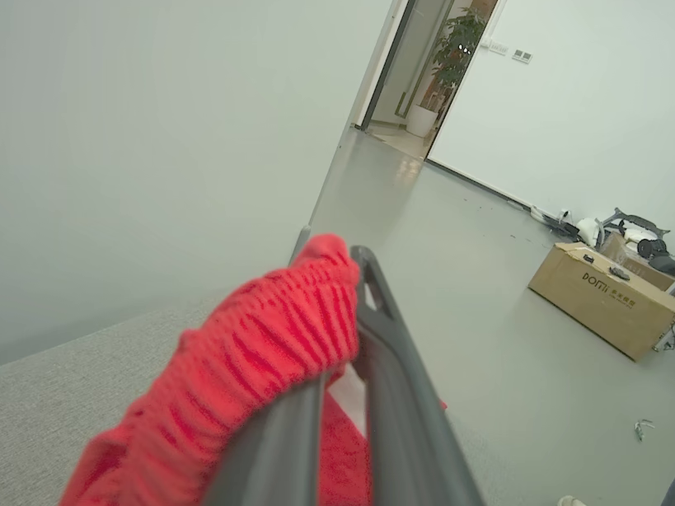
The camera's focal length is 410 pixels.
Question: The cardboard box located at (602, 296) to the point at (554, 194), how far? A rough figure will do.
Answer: roughly 209 cm

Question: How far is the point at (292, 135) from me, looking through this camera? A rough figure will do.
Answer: Approximately 95 cm.

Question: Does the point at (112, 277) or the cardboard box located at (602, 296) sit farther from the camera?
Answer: The cardboard box located at (602, 296), I'd say.

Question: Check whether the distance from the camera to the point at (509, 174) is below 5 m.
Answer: yes

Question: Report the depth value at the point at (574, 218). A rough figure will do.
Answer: 360 cm or so.

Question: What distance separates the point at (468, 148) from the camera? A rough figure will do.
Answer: Looks like 399 cm.

